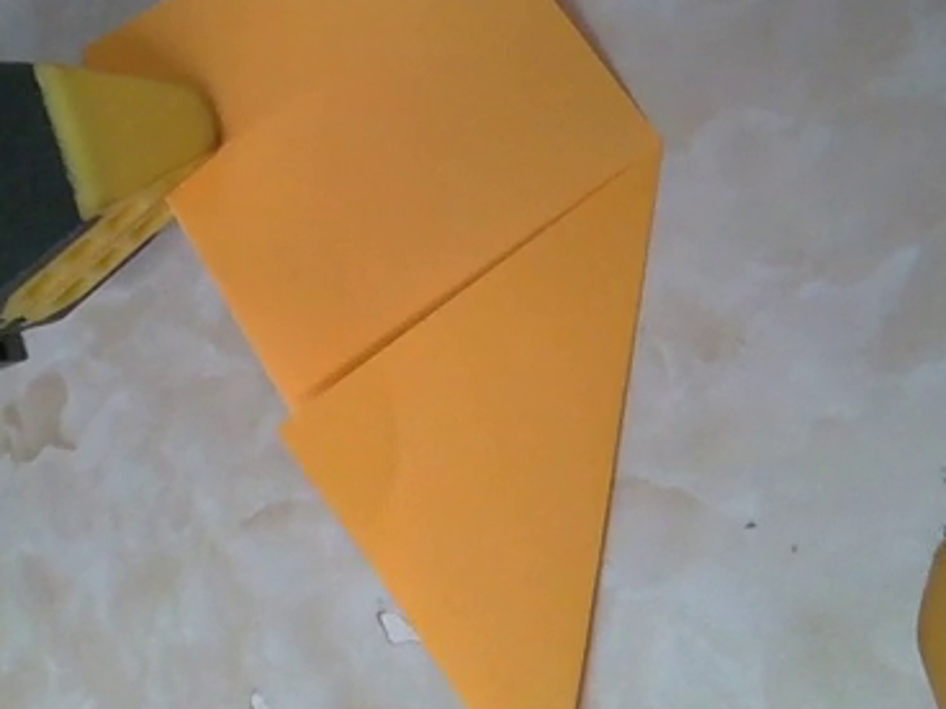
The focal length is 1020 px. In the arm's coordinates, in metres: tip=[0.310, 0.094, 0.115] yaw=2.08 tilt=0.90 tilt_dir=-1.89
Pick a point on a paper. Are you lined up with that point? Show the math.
Paper: at (417, 211)
Spot straight below the gripper: (828, 493)
Error right in the image ≈ -0.077 m
Error up in the image ≈ 0.055 m
Image right, in the arm's axes = (cos(yaw), sin(yaw)) = (cos(2.08), sin(2.08)) = (-0.487, 0.873)
Image up, in the arm's axes = (-sin(yaw), cos(yaw)) = (-0.873, -0.487)
Move = error right × image right + error up × image up = -0.077 × (-0.487, 0.873) + 0.055 × (-0.873, -0.487) = (-0.011, -0.094) m
Target = tip + move = (0.310, 0.094) + (-0.011, -0.094) = (0.299, 0.000) m
Distance to move = √((-0.011)² + (-0.094)²) = 0.095 m
Lined up (within 0.02 m)? 0.095 ≥ 0.02, so no
